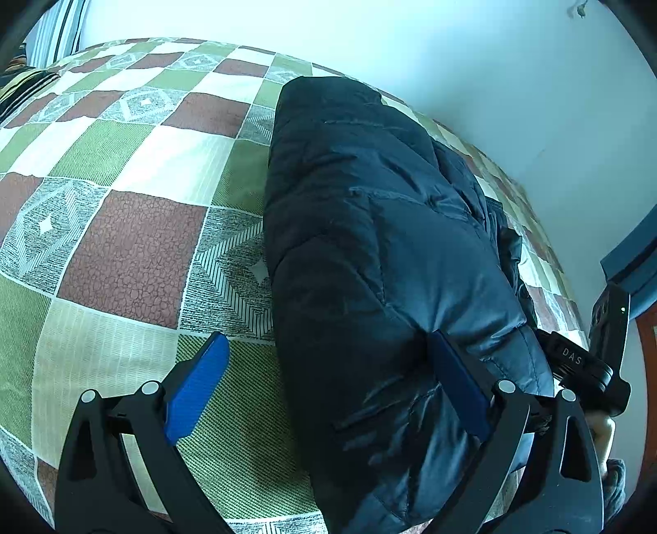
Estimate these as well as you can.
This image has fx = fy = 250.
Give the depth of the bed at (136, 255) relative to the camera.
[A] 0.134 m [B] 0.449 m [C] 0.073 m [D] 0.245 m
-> A
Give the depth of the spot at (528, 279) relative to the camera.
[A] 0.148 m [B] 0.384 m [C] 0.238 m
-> B
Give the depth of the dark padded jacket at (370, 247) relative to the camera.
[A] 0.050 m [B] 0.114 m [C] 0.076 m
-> B
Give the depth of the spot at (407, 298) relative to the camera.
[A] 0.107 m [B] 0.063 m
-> A
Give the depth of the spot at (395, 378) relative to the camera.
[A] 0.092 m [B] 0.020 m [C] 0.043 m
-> A
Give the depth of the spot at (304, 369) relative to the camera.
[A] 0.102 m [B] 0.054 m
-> A
